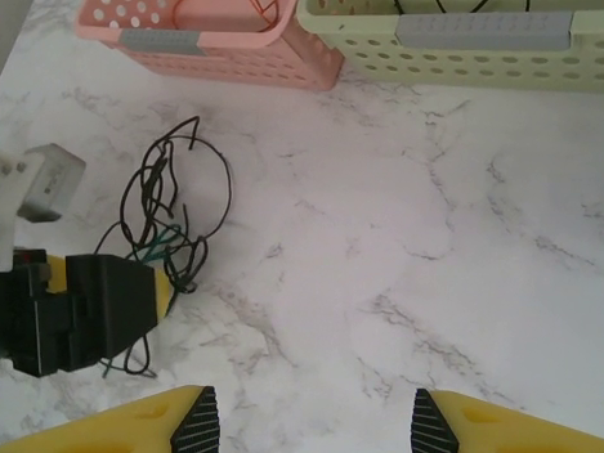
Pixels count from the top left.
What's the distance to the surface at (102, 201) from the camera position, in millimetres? The surface at (102, 201) sits 454 mm from the camera.
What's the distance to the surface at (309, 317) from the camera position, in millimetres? The distance between the lens and the surface at (309, 317) is 324 mm.
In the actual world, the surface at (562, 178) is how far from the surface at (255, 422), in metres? A straight line from the surface at (562, 178) to the surface at (255, 422) would be 0.233 m long.
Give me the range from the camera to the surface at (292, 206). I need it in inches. From the lens, the surface at (292, 206) is about 13.9 in away.
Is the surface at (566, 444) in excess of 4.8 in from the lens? nope
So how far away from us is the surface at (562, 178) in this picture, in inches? The z-distance from the camera to the surface at (562, 178) is 10.7 in.
